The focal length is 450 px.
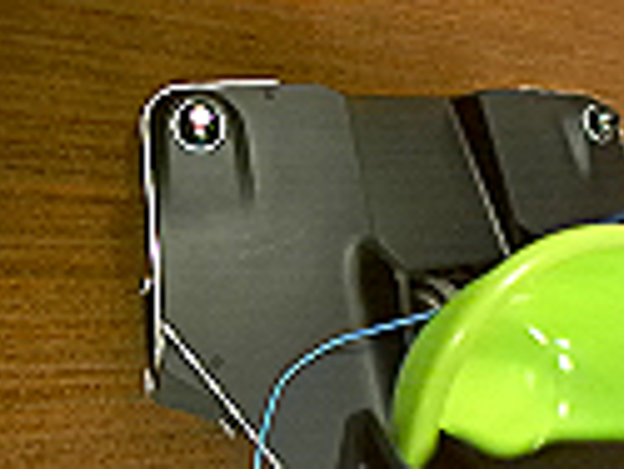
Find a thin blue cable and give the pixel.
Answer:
[346, 341]

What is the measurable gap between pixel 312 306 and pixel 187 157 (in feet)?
0.641

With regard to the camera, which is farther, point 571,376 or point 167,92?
point 167,92

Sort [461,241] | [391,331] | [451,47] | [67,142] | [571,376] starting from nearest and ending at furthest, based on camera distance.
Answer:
[571,376] < [391,331] < [461,241] < [67,142] < [451,47]

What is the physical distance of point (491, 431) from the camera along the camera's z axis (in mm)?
141

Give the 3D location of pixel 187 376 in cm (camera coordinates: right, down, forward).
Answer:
(-11.3, 12.9, 40.7)

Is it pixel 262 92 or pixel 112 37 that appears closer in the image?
pixel 262 92

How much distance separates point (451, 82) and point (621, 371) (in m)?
0.863

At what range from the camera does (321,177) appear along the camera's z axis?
1.613ft

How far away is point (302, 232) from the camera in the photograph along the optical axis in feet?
1.531

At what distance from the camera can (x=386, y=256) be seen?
44.7 cm

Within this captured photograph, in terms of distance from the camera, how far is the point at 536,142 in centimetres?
61.1

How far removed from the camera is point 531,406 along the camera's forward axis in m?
0.145

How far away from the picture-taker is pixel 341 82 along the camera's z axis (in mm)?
848

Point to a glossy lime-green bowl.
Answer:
(566, 356)

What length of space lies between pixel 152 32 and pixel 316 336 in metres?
0.626

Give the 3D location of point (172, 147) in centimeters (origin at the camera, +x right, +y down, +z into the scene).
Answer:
(-14.0, -8.8, 45.1)

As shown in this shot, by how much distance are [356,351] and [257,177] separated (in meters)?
0.203

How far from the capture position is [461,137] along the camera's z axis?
2.039ft
